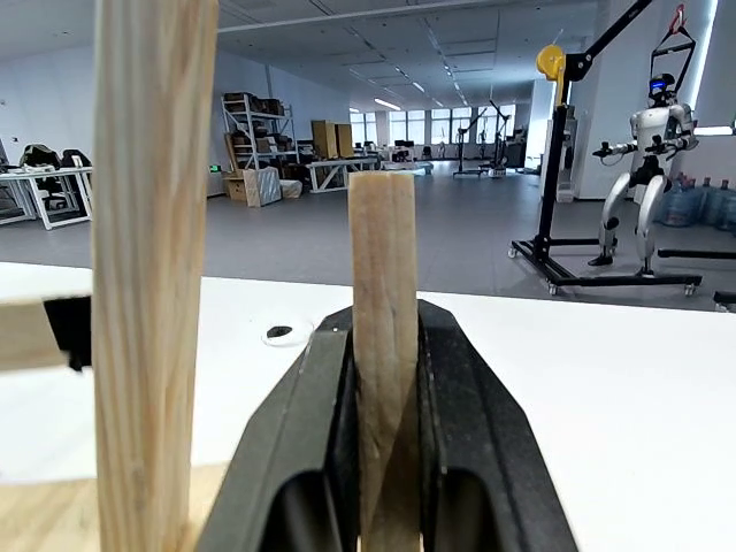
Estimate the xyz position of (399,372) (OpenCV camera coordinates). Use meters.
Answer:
(0.004, 0.016, 0.069)

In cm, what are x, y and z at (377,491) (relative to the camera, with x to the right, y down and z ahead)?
(-0.1, 4.0, 7.1)

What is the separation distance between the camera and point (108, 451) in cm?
10.3

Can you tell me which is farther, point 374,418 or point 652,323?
point 652,323

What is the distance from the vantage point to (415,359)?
0.230 feet

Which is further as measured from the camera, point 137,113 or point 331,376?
point 137,113

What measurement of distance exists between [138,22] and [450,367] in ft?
0.367

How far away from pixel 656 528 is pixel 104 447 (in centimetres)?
23.8

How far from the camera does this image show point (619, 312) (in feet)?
1.222

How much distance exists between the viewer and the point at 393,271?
6.9cm

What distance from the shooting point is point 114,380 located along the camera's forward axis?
0.328ft

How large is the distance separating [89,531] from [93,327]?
118 millimetres

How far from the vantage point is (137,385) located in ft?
0.333

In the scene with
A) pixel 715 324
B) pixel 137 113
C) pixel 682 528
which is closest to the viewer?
pixel 137 113

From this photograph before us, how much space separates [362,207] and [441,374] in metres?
0.036

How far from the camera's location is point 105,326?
9.7cm

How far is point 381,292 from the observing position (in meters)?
0.069
